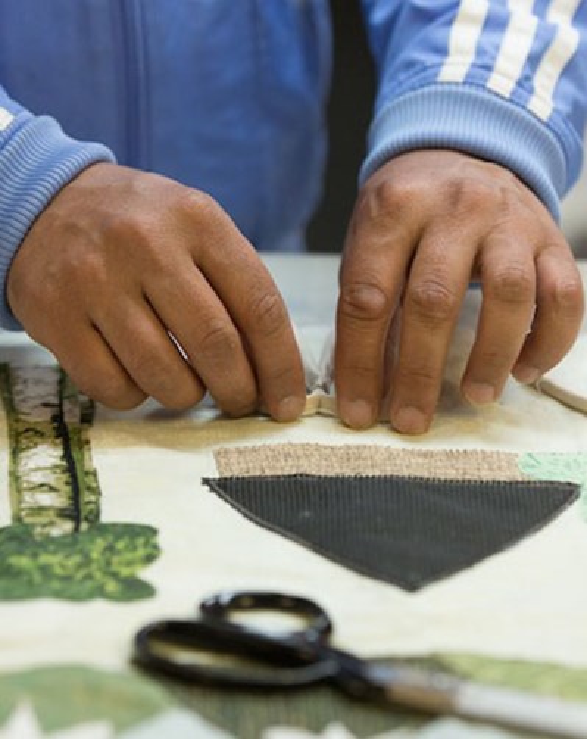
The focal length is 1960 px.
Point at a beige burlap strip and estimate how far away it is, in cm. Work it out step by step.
Location: (368, 461)
Edges: (215, 458), (518, 467)
Size in pixels = sqrt((518 - 215)**2 + (467 - 458)**2) = 303 px
True size ~ 13.0 cm
Distance from the camera = focal length * true size / size in pixels = 1960 * 13.0 / 303 = 84.1 cm
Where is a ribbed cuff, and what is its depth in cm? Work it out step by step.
Location: (471, 136)
Edges: (378, 114), (565, 159)
Size in pixels = sqrt((565 - 378)**2 + (159 - 114)**2) = 192 px
True size ~ 9.8 cm
Distance from the camera = focal length * true size / size in pixels = 1960 * 9.8 / 192 = 100.0 cm
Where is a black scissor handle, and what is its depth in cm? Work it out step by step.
Location: (233, 646)
Edges: (134, 642), (336, 670)
Size in pixels = sqrt((336 - 134)**2 + (670 - 642)**2) = 204 px
True size ~ 6.9 cm
Distance from the camera = focal length * true size / size in pixels = 1960 * 6.9 / 204 = 66.3 cm
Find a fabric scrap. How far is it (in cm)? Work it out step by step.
Location: (397, 520)
Edges: (209, 488), (568, 505)
Size in pixels = sqrt((568 - 209)**2 + (505 - 488)**2) = 359 px
True size ~ 14.4 cm
Distance from the camera = focal length * true size / size in pixels = 1960 * 14.4 / 359 = 78.6 cm
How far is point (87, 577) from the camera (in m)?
0.732
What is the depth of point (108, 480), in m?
0.823
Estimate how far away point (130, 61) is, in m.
1.127
